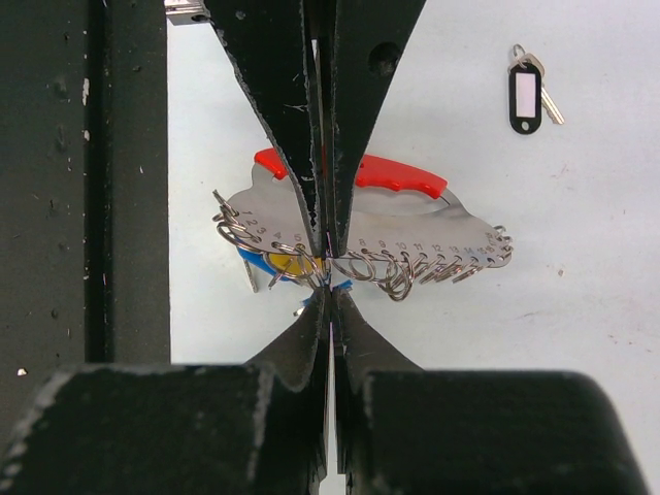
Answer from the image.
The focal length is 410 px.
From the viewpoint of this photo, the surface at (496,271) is 26cm away.
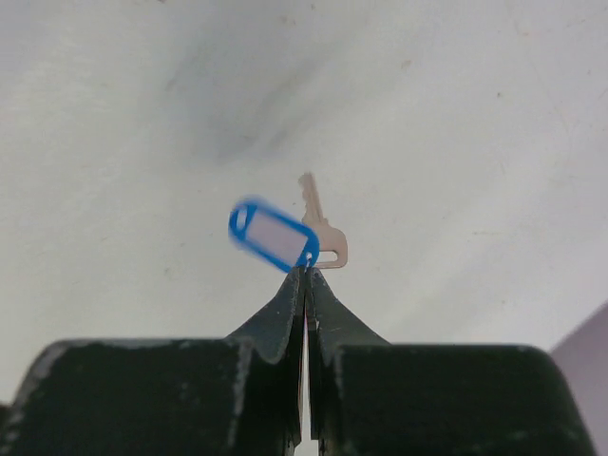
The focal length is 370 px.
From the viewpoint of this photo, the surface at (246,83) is 20cm away.
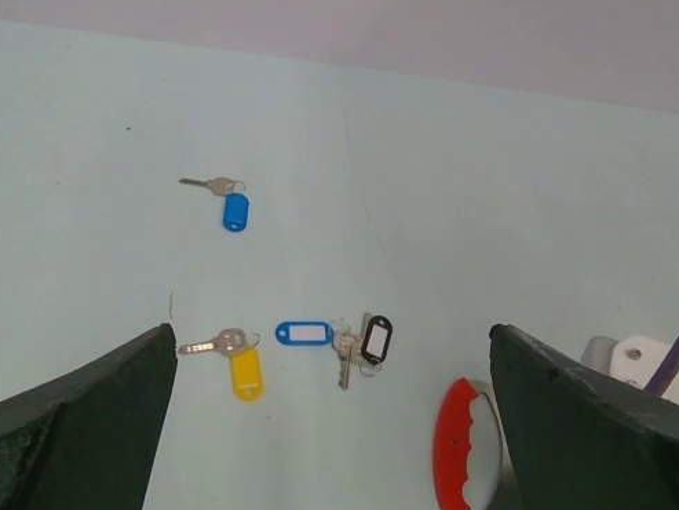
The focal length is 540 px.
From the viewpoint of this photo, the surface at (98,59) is 61cm away.
